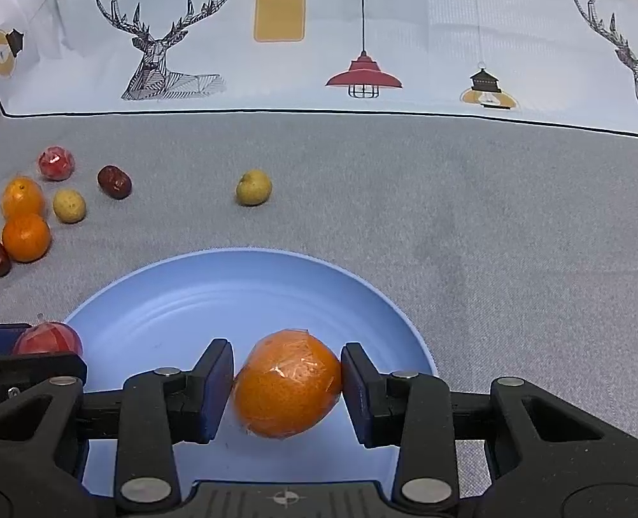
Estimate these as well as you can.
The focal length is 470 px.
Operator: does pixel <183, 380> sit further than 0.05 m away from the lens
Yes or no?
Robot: Yes
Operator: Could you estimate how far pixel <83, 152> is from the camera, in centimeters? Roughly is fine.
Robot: About 41 cm
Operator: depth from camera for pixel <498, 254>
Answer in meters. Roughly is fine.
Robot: About 0.30 m
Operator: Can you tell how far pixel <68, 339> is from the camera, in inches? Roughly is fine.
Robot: About 7 in
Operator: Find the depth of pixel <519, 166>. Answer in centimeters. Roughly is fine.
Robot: About 38 cm
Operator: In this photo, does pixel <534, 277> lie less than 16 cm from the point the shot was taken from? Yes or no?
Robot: No
